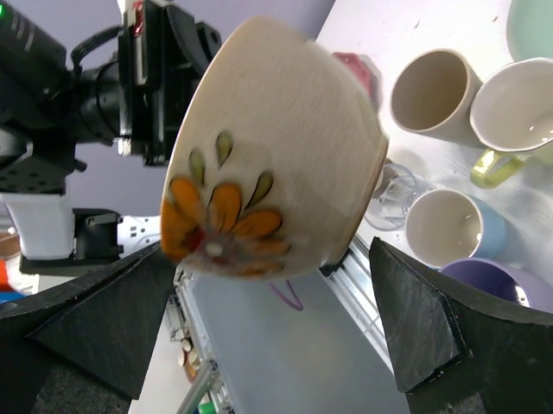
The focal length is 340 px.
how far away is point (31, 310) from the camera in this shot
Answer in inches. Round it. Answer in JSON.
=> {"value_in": 3}
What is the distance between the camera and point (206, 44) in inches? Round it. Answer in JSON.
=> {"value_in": 9}
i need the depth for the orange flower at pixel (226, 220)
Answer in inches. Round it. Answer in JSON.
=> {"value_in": 4}
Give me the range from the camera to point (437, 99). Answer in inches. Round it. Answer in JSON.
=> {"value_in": 16}
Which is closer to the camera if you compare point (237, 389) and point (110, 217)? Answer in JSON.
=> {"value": "point (110, 217)"}
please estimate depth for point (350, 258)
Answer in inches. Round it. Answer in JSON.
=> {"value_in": 22}
